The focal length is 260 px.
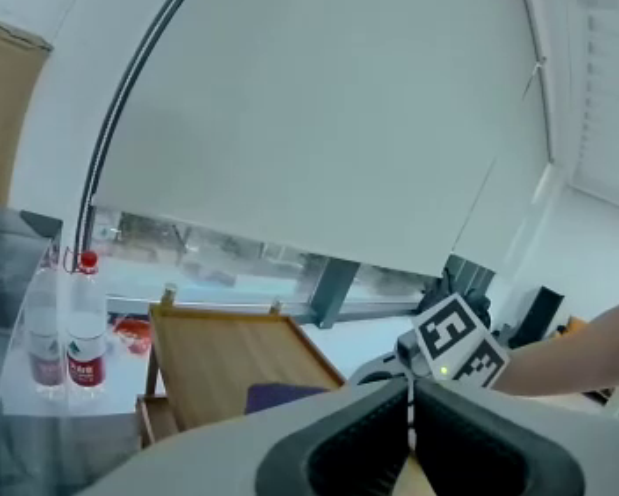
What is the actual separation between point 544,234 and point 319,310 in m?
3.664

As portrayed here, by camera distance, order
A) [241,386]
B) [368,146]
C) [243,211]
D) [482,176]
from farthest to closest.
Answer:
[482,176] → [368,146] → [243,211] → [241,386]

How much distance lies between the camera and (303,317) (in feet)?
3.741

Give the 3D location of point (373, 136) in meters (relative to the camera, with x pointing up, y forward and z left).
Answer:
(0.390, 0.867, -0.204)

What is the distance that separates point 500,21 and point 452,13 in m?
0.498

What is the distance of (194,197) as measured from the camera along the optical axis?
26.19 inches

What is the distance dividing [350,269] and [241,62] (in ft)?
2.805

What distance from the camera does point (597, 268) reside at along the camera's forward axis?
2.229 meters

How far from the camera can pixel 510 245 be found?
8.536 feet

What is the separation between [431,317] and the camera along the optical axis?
0.241 m

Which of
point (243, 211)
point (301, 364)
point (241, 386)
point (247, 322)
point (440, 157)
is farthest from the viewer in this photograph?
point (440, 157)

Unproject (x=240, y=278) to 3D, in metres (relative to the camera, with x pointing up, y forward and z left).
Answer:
(-0.136, 1.252, 0.314)

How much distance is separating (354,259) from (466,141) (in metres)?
0.904

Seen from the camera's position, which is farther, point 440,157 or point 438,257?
point 438,257

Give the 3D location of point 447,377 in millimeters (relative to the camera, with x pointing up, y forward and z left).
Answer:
(-107, 180, -104)

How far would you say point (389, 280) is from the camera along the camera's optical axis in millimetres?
1816

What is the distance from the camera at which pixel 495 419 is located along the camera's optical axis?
55mm

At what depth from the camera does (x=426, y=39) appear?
0.774 m

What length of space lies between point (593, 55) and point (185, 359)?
300.6 cm

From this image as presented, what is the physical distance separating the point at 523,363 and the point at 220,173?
0.714m

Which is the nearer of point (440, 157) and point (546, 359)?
point (546, 359)

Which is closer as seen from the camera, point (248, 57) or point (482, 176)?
point (248, 57)

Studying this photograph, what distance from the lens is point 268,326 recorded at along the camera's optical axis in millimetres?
573
